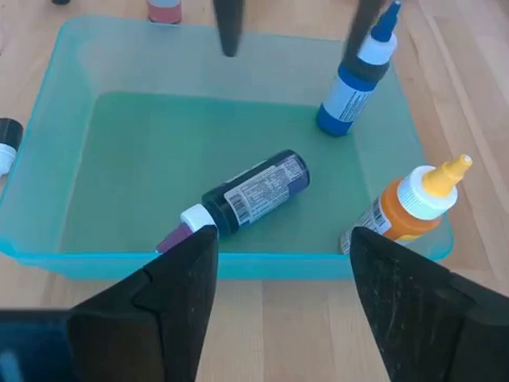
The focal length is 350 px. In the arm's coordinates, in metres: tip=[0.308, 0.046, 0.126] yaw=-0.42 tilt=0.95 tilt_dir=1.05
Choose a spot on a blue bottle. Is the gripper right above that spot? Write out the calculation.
Blue bottle: at (350, 85)
Where the gripper would land: (239, 334)
Error right in the image ≈ 0.076 m
Error up in the image ≈ 0.172 m
Image right, in the arm's axes = (cos(yaw), sin(yaw)) = (cos(-0.42), sin(-0.42)) = (0.913, -0.408)
Image up, in the arm's axes = (-sin(yaw), cos(yaw)) = (0.408, 0.913)
Move = error right × image right + error up × image up = 0.076 × (0.913, -0.408) + 0.172 × (0.408, 0.913) = (0.140, 0.126) m
Target = tip + move = (0.308, 0.046) + (0.140, 0.126) = (0.448, 0.172) m
Length of the move = √(0.140² + 0.126²) = 0.188 m
Lined up (within 0.02 m)? 0.188 ≥ 0.02, so no
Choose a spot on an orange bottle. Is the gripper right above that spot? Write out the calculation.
Orange bottle: at (403, 209)
Where the gripper would land: (239, 334)
Error right in the image ≈ 0.085 m
Error up in the image ≈ 0.054 m
Image right, in the arm's axes = (cos(yaw), sin(yaw)) = (cos(-0.42), sin(-0.42)) = (0.913, -0.408)
Image up, in the arm's axes = (-sin(yaw), cos(yaw)) = (0.408, 0.913)
Move = error right × image right + error up × image up = 0.085 × (0.913, -0.408) + 0.054 × (0.408, 0.913) = (0.100, 0.015) m
Target = tip + move = (0.308, 0.046) + (0.100, 0.015) = (0.408, 0.061) m
Length of the move = √(0.100² + 0.015²) = 0.101 m
Lined up (within 0.02 m)? 0.101 ≥ 0.02, so no
